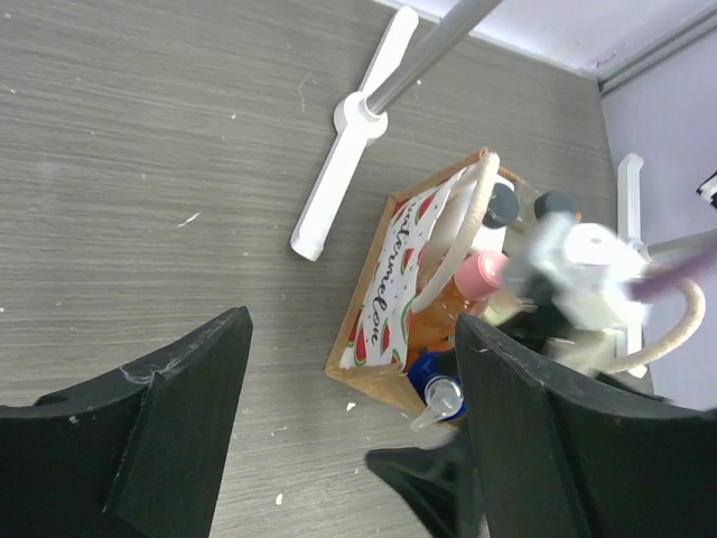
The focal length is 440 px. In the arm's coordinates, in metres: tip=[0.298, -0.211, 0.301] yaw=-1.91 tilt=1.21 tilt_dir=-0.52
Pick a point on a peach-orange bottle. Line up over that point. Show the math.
Peach-orange bottle: at (476, 279)
Spot straight below the gripper: (213, 368)
Offset right in the image ~ 0.139 m
Offset up in the image ~ 0.055 m
Image right, in the arm's axes = (cos(yaw), sin(yaw)) = (cos(-1.91), sin(-1.91)) = (-0.333, -0.943)
Image up, in the arm's axes = (-sin(yaw), cos(yaw)) = (0.943, -0.333)
Move = offset right * image right + offset up * image up = 0.139 * (-0.333, -0.943) + 0.055 * (0.943, -0.333) = (0.006, -0.149) m
Goal = tip + move = (0.298, -0.211) + (0.006, -0.149) = (0.304, -0.360) m
Length of the move = sqrt(0.006**2 + (-0.149)**2) = 0.149 m
Lined up to begin with (within 0.02 m)? 0.149 >= 0.02, so no
